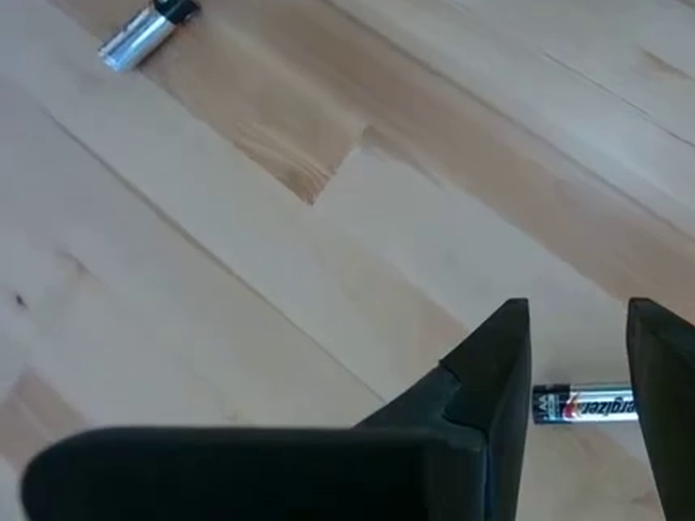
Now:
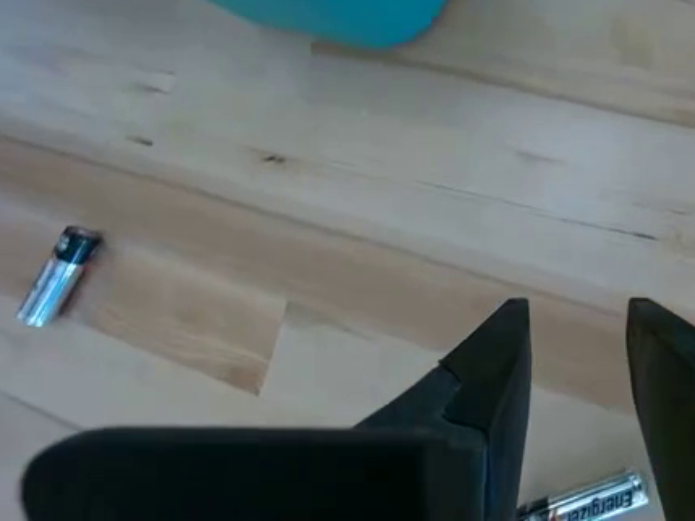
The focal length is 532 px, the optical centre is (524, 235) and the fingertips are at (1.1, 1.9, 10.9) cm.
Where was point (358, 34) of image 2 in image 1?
out of view
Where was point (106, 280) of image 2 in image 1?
[191, 48]
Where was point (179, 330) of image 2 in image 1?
[249, 118]
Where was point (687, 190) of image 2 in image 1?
out of view
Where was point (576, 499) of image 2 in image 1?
[599, 394]
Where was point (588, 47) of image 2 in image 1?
out of view
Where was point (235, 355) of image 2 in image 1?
[299, 159]
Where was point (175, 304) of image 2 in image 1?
[253, 93]
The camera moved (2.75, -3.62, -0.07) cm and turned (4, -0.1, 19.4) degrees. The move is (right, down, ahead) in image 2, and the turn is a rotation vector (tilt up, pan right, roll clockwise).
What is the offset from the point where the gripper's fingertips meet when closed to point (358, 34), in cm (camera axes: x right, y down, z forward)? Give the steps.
In image 1: out of view, so can't triangulate
Estimated depth ≈ 21.1 cm
Right of the camera = (x − centre x) × depth / focal length = (358 − 524) × 21.1 / 532 = -6.6 cm
Down from the camera = (y − centre y) × depth / focal length = (34 − 235) × 21.1 / 532 = -8.0 cm
Offset = (right, down, depth) − fingertips = (-6.6, -8.0, 21.1) − (1.1, 1.9, 10.9) = (-7.7, -9.9, 10.2) cm
Would closing now pinch that exact spot? no
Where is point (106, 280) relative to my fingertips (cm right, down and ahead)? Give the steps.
In image 1: (191, 48)
Lens distortion: small
Corrected for the turn = (191, 48) rotated by (-4, 0.1, -19.4) degrees = (161, 206)
Disparity in y = 206 − 280 = -74 px
Pixels from centre = 206 − 235 = -29 px
Depth = (focal length × move down − pixels from centre × move ahead) / disparity = (532 × (-3.62) − (-29) × (-0.07)) / (-74) = (-1925.84 − 2.03) / (-74) = -1927.87 / (-74) = 26.1 cm
Right of the camera ≈ -20.9 cm
Down from the camera ≈ 2.2 cm
Offset = (right, down, depth) − fingertips = (-20.9, 2.2, 26.1) − (1.1, 1.9, 10.9) = (-22.0, 0.3, 15.2) cm
Would closing now pinch that exact spot? no
